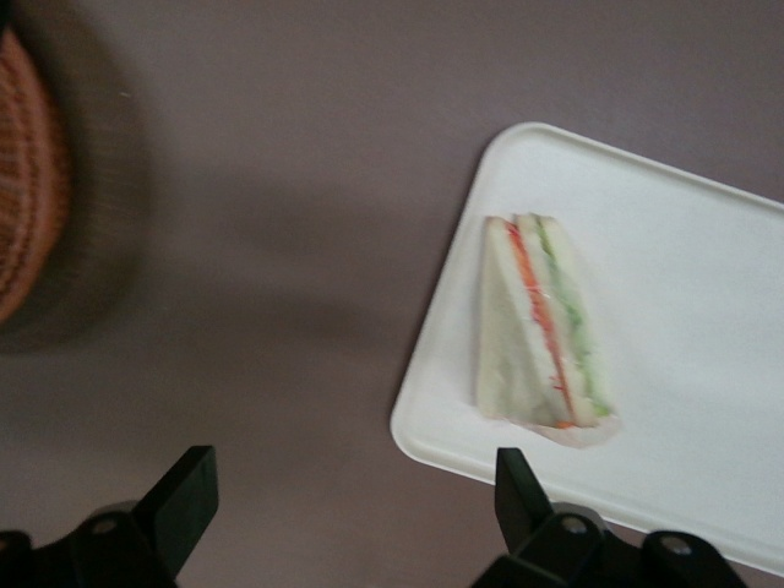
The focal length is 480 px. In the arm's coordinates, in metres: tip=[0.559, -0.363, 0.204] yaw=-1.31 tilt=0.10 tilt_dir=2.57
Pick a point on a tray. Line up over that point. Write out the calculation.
Tray: pixel (686, 366)
Going straight down, the gripper lands at: (397, 307)
Offset right in the picture ≈ 0.217 m
Offset up in the picture ≈ -0.044 m
Picture right, in the arm's axes = (cos(yaw), sin(yaw)) = (cos(-1.31), sin(-1.31)) = (0.258, -0.966)
Picture up, in the arm's axes = (-sin(yaw), cos(yaw)) = (0.966, 0.258)
Move = offset right × picture right + offset up × picture up = 0.217 × (0.258, -0.966) + (-0.044) × (0.966, 0.258) = (0.013, -0.221) m
Target = tip + move = (0.559, -0.363) + (0.013, -0.221) = (0.572, -0.584) m
Distance to move = √(0.013² + (-0.221)²) = 0.221 m
Lined up before the move (within 0.02 m)? 0.221 ≥ 0.02, so no
